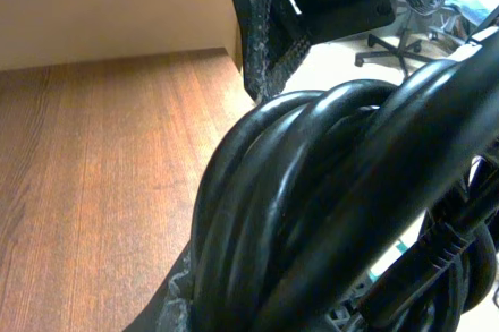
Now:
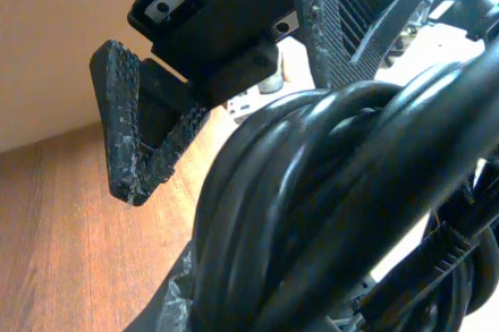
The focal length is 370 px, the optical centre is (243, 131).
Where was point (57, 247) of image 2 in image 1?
[52, 170]
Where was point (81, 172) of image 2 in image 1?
[86, 103]
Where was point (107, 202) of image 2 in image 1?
[108, 137]
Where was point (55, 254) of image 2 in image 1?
[49, 175]
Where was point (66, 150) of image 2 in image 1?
[74, 79]
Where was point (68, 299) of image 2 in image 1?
[57, 220]
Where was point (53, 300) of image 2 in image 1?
[43, 218]
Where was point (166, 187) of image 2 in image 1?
[168, 134]
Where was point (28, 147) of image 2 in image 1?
[36, 69]
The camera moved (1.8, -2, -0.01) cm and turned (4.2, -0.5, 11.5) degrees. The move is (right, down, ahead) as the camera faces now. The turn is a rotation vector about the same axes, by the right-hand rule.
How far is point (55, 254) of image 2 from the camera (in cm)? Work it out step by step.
Match in image 1: (49, 175)
Lens distortion: small
Corrected for the turn = (49, 175) rotated by (-4.2, 0.5, -11.5) degrees = (66, 240)
Shift in y = 240 - 254 = -14 px
Pixels from centre = 240 - 131 = 109 px
Depth = (focal length × move down - pixels from centre × move ahead) / shift = (370 × (-2) - 109 × (-0.01)) / (-14) = (-740 - (-1.09)) / (-14) = -738.91 / (-14) = 52.8 cm
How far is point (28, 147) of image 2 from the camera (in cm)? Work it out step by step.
Match in image 1: (36, 69)
Lens distortion: small
Corrected for the turn = (36, 69) rotated by (-4.2, 0.5, -11.5) degrees = (36, 138)
Shift in y = 138 - 147 = -9 px, too small to triangulate
Depth ≈ 79.5 cm
